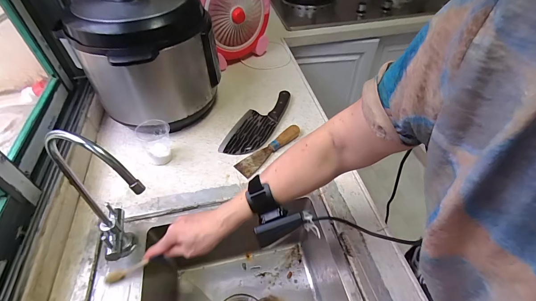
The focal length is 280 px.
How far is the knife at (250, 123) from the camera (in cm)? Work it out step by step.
Opposite edges: (286, 91), (232, 155)
Physical span across the view ≈ 20.7 cm
Apparent span = √((286 - 232)² + (155 - 91)²) = 84 px
Distance from the camera = focal length · physical span / apparent span = 280 · 20.7 / 84 = 69.0 cm
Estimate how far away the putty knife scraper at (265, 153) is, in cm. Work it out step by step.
Opposite edges: (239, 172), (300, 129)
Physical span across the view ≈ 16.3 cm
Apparent span = √((300 - 239)² + (172 - 129)²) = 75 px
Distance from the camera = focal length · physical span / apparent span = 280 · 16.3 / 75 = 60.9 cm
